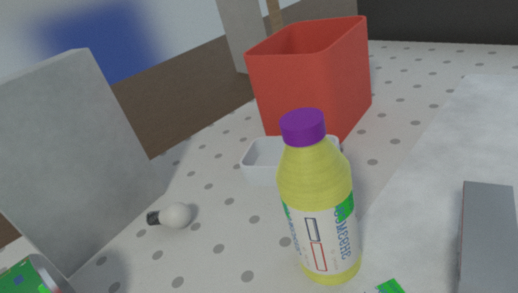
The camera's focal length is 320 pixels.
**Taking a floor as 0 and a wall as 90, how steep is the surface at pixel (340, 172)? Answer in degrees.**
64°

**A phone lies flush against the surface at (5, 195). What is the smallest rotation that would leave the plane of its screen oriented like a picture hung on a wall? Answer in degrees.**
0°

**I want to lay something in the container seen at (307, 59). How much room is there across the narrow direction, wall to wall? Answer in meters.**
0.12 m

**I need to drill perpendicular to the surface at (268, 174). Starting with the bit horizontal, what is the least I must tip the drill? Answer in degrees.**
0°

